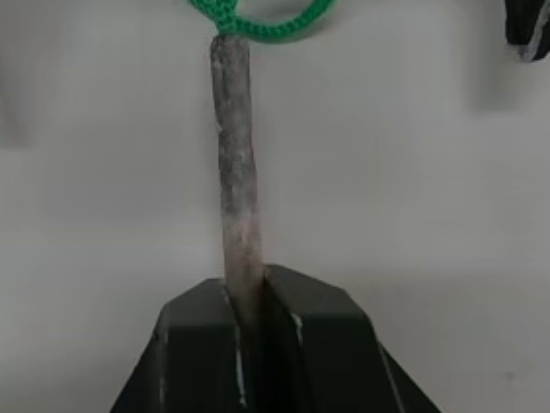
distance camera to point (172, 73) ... 11 cm
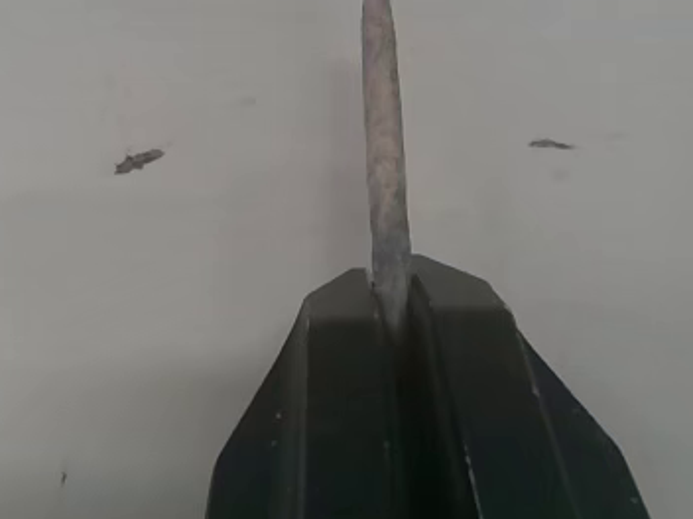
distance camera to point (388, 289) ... 9 cm
